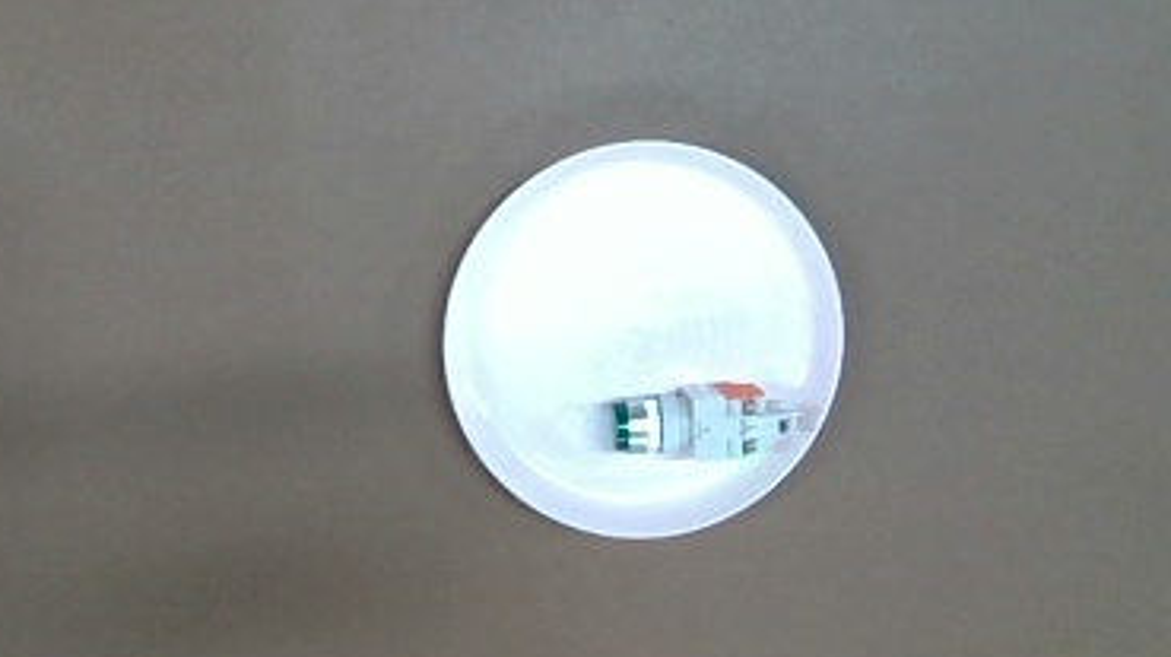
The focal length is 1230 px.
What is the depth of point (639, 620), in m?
0.609
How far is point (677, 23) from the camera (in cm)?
56.1
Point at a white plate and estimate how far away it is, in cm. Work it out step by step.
Location: (642, 271)
Edge pixels: (501, 482), (786, 197)
Size in the image = √((786 - 501)² + (482 - 197)²) = 403 px
Actual size ≈ 18.7 cm
Depth = focal length · actual size / size in the image = 1230 · 18.7 / 403 = 57.1 cm
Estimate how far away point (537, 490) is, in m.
0.586
